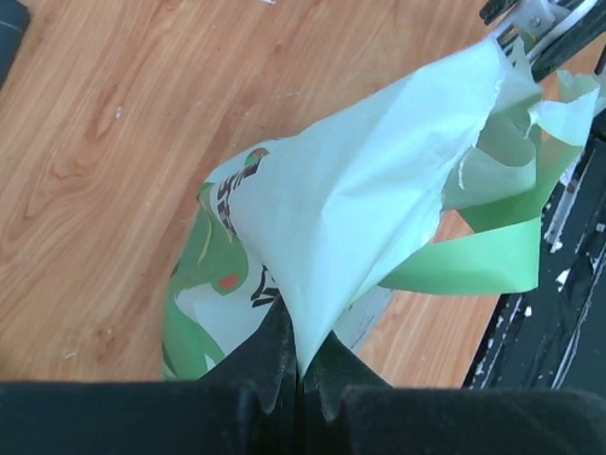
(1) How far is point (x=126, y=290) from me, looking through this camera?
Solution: 36.9 centimetres.
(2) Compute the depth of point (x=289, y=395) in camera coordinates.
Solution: 7.7 centimetres.
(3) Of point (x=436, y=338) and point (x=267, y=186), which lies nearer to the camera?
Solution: Point (x=267, y=186).
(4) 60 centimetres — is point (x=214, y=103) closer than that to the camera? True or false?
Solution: True.
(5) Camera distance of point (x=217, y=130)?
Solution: 39.4 centimetres.
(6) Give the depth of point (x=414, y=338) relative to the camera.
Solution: 38.0 centimetres.
